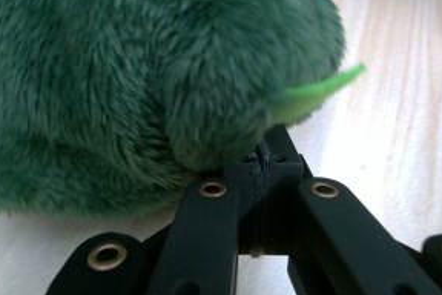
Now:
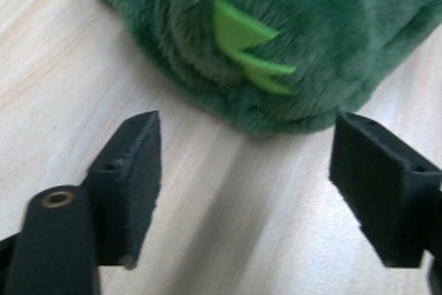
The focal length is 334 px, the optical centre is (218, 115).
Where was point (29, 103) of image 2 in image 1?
out of view
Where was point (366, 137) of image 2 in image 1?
on the gripper
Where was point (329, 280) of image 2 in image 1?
out of view
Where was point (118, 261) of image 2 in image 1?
on the gripper
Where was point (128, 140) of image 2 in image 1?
on the gripper
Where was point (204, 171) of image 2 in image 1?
out of view
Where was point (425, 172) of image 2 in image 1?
on the gripper
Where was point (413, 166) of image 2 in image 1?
on the gripper
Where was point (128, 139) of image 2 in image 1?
on the gripper
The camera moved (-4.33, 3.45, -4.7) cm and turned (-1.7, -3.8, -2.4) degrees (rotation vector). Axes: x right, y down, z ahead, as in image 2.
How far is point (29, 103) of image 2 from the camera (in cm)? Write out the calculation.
Match in image 1: out of view, so can't triangulate
Depth by eye ≈ 14.4 cm
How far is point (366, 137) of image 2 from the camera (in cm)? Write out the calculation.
Match in image 1: it moves with the camera, so can't triangulate
Depth by eye ≈ 8.3 cm
